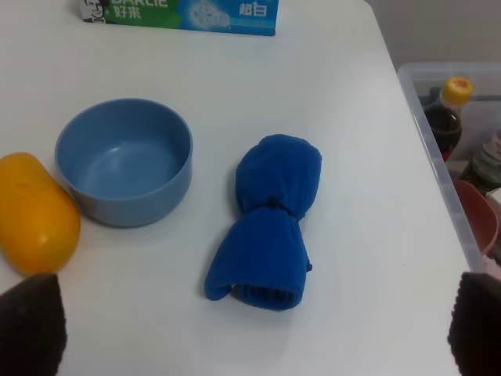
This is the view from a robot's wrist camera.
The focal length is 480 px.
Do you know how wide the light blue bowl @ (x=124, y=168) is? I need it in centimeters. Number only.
10.9
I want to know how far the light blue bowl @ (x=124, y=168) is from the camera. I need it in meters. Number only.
0.457
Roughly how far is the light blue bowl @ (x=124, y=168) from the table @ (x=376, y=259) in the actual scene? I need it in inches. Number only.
9.7
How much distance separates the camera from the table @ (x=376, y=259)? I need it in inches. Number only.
16.6
